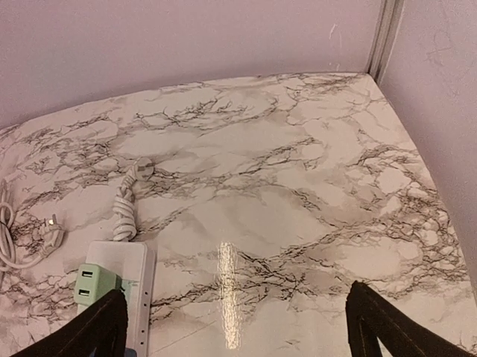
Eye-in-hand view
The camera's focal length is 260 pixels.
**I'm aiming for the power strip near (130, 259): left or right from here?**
Left

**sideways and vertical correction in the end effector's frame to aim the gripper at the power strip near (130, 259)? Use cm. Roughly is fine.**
11 cm left, then 10 cm down

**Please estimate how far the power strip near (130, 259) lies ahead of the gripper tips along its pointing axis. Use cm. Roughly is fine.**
13 cm

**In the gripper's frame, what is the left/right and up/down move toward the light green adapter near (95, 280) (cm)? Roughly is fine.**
12 cm left, then 8 cm down

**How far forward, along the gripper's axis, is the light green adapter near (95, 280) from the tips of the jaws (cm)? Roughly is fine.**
7 cm

